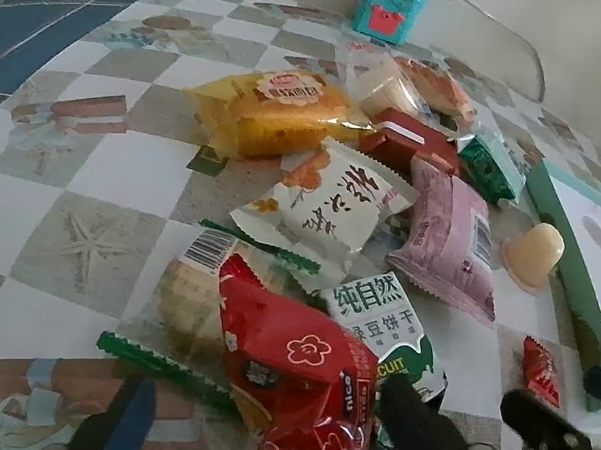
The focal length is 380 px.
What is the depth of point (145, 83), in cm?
25.4
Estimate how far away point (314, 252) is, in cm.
18.7
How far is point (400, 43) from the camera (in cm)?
40.5
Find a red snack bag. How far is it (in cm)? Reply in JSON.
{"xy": [302, 385], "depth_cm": 10.1}
